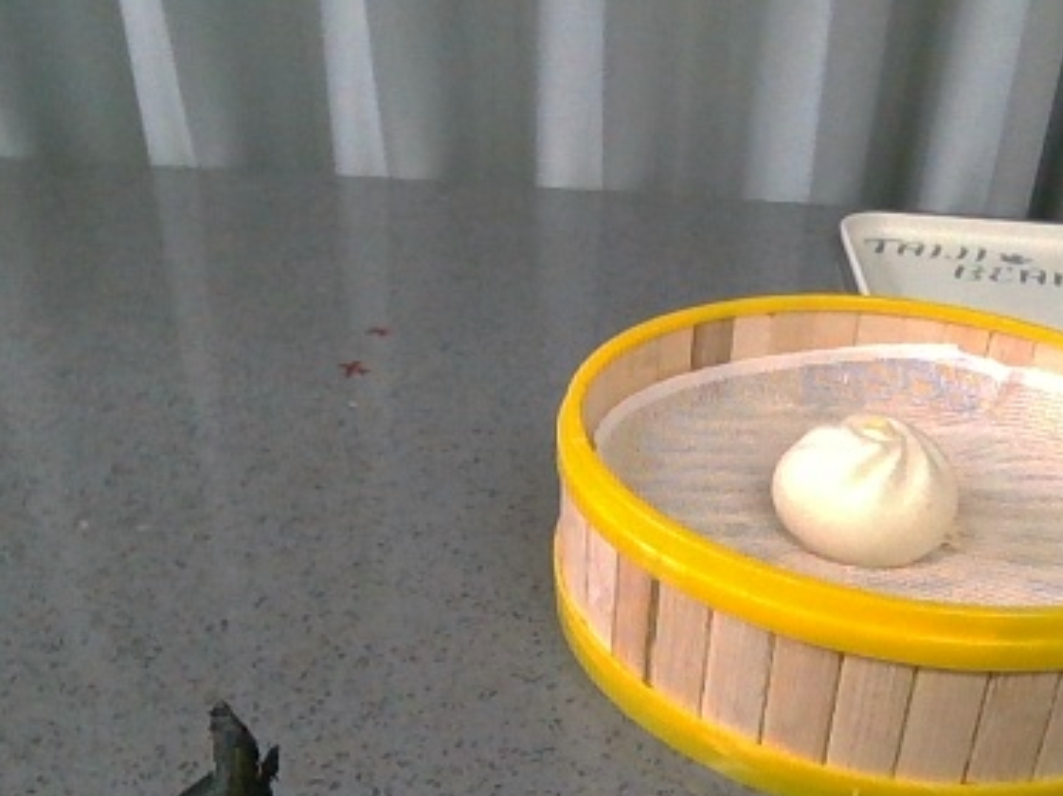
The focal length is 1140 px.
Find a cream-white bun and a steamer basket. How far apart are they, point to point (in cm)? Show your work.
Cream-white bun: at (865, 487), depth ≈ 34.3 cm
Steamer basket: at (839, 697), depth ≈ 28.3 cm
Gap in the image plane ≈ 5.9 cm
Depth gap = 34.3 - 28.3 = 6.0 cm
Distance = √(gap in the image plane² + depth gap²) = √(5.9² + 6.0²) = 8.4 cm
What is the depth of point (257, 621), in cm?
36.2
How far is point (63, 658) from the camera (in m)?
0.34
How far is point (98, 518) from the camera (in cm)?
40.9
